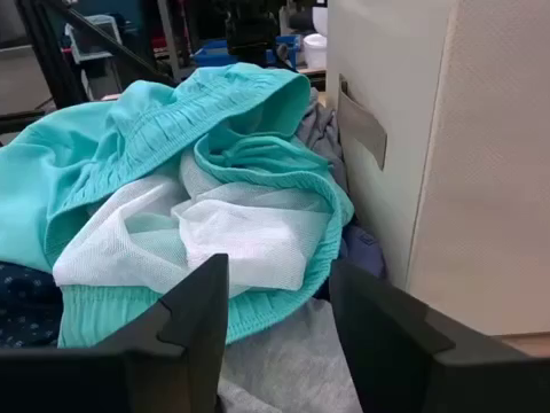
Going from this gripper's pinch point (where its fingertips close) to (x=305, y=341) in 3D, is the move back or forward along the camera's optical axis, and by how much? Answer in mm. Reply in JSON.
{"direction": "forward", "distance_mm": 69}

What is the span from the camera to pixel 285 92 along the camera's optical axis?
1.090 feet

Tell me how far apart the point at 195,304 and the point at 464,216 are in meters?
0.146

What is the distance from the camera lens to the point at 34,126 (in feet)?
1.117

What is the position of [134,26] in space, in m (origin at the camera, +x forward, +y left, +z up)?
(2.307, 0.898, 1.147)

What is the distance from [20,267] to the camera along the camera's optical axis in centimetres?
25.4

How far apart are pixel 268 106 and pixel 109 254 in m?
0.199

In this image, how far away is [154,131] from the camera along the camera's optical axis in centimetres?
27.1

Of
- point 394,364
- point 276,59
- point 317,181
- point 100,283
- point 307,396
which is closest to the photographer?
point 394,364

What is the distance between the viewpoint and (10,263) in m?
0.255

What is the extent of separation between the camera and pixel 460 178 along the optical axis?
0.541 ft

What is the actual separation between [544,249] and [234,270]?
151mm

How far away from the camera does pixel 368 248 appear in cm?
24.1

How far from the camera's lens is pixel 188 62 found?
9.125 ft

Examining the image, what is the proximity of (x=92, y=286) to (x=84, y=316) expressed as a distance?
16 mm

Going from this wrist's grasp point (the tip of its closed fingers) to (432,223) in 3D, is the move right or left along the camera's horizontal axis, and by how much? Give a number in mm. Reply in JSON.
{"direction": "right", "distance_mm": 71}

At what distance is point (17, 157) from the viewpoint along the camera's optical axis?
319 mm

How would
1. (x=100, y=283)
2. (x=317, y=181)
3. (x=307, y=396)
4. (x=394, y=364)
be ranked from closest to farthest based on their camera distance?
(x=394, y=364)
(x=307, y=396)
(x=100, y=283)
(x=317, y=181)

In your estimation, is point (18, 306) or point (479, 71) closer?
point (479, 71)

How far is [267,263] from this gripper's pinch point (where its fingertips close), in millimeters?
77

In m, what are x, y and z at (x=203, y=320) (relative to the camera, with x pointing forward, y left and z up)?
(0.068, 0.013, -0.021)

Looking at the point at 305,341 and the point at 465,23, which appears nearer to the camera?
the point at 465,23

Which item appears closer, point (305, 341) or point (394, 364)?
point (394, 364)

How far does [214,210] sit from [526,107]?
6.34 inches

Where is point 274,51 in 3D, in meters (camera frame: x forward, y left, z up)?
(0.671, 0.002, 0.280)

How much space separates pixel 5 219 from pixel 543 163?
0.344 meters

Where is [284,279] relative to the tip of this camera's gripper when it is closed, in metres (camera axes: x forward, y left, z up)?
(0.080, -0.002, -0.018)
